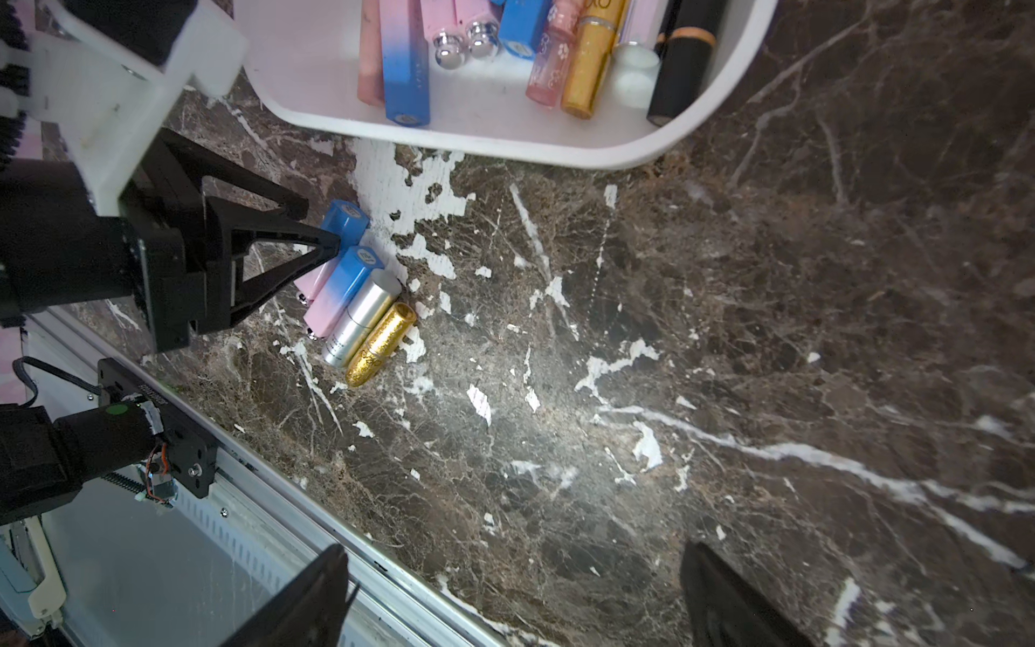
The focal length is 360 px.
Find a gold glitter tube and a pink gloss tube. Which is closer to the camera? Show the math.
Gold glitter tube: at (400, 317), depth ≈ 24.0 cm
Pink gloss tube: at (555, 52), depth ≈ 18.1 cm
Comparison: 18.1 < 24.0
Closer: pink gloss tube
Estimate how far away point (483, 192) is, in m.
0.222
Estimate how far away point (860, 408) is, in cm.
16.8
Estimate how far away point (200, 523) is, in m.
0.399
